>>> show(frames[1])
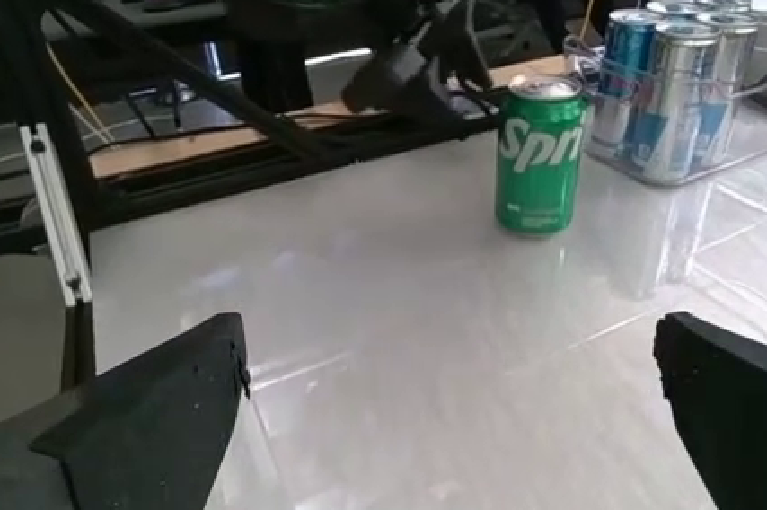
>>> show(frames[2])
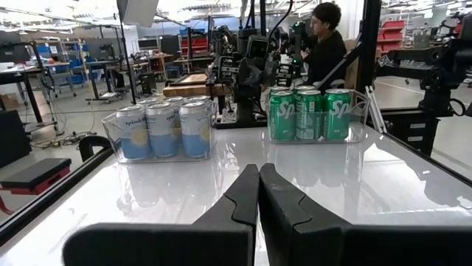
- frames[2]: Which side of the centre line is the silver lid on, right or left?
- left
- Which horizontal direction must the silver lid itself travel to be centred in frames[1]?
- left
